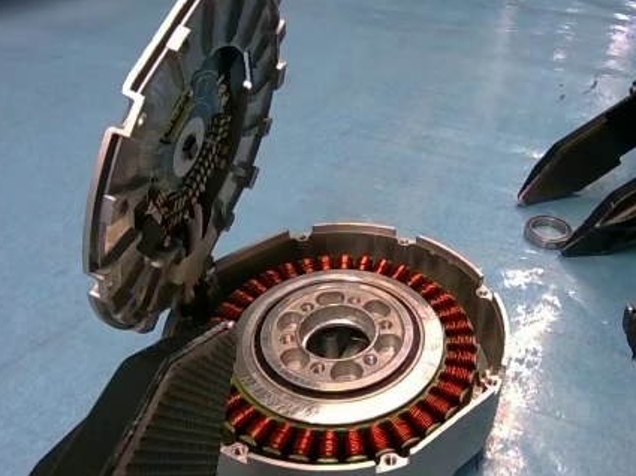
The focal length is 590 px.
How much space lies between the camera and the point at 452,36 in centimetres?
46.6

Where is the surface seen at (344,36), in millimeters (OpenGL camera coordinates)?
(21, 156, -462)

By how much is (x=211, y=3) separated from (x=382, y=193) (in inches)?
7.06

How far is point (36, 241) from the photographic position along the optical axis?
258mm

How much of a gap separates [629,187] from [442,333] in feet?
0.388

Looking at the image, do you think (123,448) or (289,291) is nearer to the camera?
(123,448)

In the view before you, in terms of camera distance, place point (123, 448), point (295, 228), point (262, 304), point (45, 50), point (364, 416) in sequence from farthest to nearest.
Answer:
point (45, 50), point (295, 228), point (262, 304), point (364, 416), point (123, 448)

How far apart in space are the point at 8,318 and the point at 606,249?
0.740ft

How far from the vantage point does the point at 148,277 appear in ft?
0.439

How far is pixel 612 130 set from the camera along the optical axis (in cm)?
25.2

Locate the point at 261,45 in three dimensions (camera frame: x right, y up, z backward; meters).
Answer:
(-0.013, 0.046, -0.146)

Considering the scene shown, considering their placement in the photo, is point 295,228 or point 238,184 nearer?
point 238,184

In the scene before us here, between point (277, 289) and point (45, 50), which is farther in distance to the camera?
point (45, 50)

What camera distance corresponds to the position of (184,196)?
0.144 m

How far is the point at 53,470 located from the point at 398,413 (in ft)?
0.290

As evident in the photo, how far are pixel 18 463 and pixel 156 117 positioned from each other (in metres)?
0.113

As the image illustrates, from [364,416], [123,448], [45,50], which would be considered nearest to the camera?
[123,448]

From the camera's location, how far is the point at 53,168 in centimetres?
31.0

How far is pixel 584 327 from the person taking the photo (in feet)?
0.652

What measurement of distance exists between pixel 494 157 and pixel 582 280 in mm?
113

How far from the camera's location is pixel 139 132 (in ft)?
0.348

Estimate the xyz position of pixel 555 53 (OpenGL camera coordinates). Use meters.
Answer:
(0.184, 0.143, -0.445)

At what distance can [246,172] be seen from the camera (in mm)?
176
